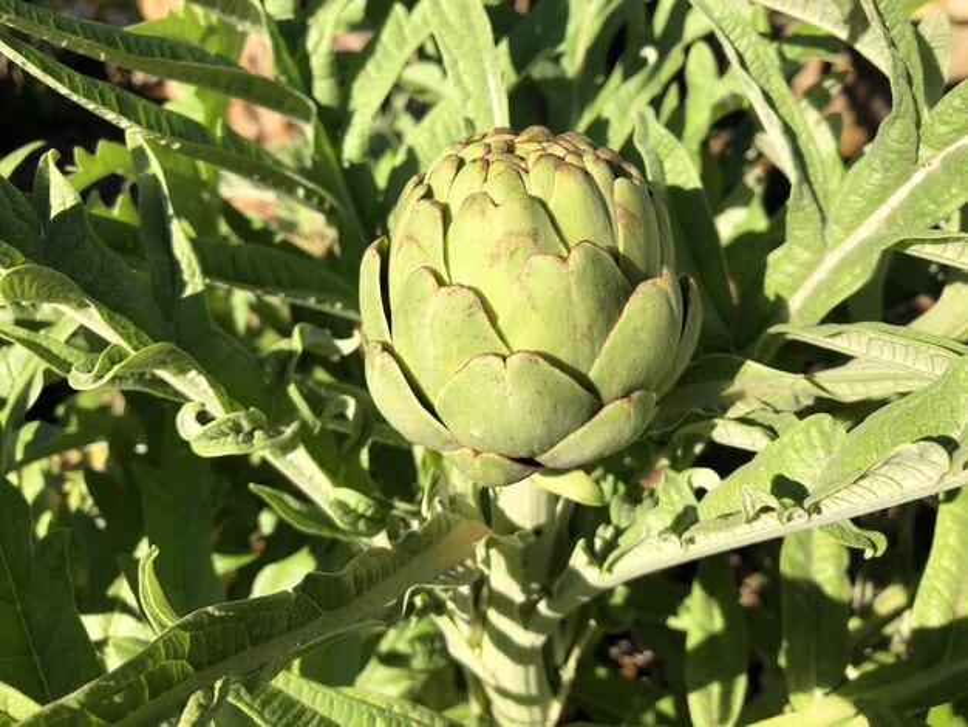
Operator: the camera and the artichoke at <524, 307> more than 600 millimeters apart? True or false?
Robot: False
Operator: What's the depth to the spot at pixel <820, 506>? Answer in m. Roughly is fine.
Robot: 0.44 meters
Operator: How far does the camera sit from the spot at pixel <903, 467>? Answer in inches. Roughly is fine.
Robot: 16 inches
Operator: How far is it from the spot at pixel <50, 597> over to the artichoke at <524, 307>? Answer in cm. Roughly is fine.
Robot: 19 centimeters
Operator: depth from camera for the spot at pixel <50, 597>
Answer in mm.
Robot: 507 millimeters
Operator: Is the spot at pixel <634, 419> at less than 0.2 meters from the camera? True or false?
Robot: False
